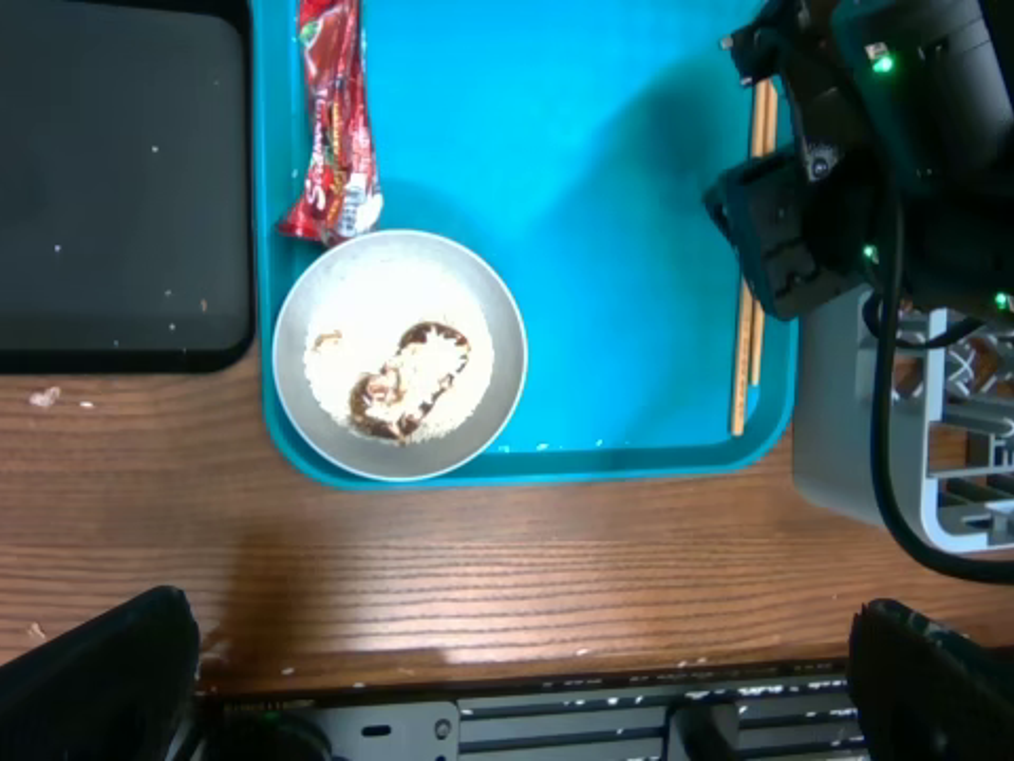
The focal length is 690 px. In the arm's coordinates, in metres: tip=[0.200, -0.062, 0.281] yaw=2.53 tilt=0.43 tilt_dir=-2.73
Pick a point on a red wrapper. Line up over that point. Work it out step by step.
Red wrapper: pixel (332, 117)
Where the gripper would land: (405, 403)
Offset right in the image ≈ -0.033 m
Offset up in the image ≈ 0.136 m
Image right, in the arm's axes = (cos(yaw), sin(yaw)) = (cos(2.53), sin(2.53)) = (-0.819, 0.574)
Image up, in the arm's axes = (-sin(yaw), cos(yaw)) = (-0.574, -0.819)
Move = offset right × image right + offset up × image up = -0.033 × (-0.819, 0.574) + 0.136 × (-0.574, -0.819) = (-0.051, -0.130) m
New position = tip + move = (0.200, -0.062) + (-0.051, -0.130) = (0.149, -0.192) m
Length of the move = √((-0.051)² + (-0.130)²) = 0.140 m
Lined up already (within 0.02 m)? 0.140 ≥ 0.02, so no
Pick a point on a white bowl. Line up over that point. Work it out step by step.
White bowl: pixel (400, 354)
Where the gripper would land: (405, 403)
Offset right in the image ≈ -0.002 m
Offset up in the image ≈ 0.025 m
Image right, in the arm's axes = (cos(yaw), sin(yaw)) = (cos(2.53), sin(2.53)) = (-0.819, 0.574)
Image up, in the arm's axes = (-sin(yaw), cos(yaw)) = (-0.574, -0.819)
Move = offset right × image right + offset up × image up = -0.002 × (-0.819, 0.574) + 0.025 × (-0.574, -0.819) = (-0.013, -0.022) m
New position = tip + move = (0.200, -0.062) + (-0.013, -0.022) = (0.187, -0.084) m
Length of the move = √((-0.013)² + (-0.022)²) = 0.026 m
Lined up already (within 0.02 m)? 0.026 ≥ 0.02, so no
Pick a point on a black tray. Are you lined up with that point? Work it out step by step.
Black tray: pixel (49, 180)
Where the gripper would land: (405, 403)
Offset right in the image ≈ -0.167 m
Offset up in the image ≈ 0.108 m
Image right, in the arm's axes = (cos(yaw), sin(yaw)) = (cos(2.53), sin(2.53)) = (-0.819, 0.574)
Image up, in the arm's axes = (-sin(yaw), cos(yaw)) = (-0.574, -0.819)
Move = offset right × image right + offset up × image up = -0.167 × (-0.819, 0.574) + 0.108 × (-0.574, -0.819) = (0.075, -0.184) m
New position = tip + move = (0.200, -0.062) + (0.075, -0.184) = (0.275, -0.246) m
Length of the move = √(0.075² + (-0.184)²) = 0.199 m
Lined up (within 0.02 m)? 0.199 ≥ 0.02, so no
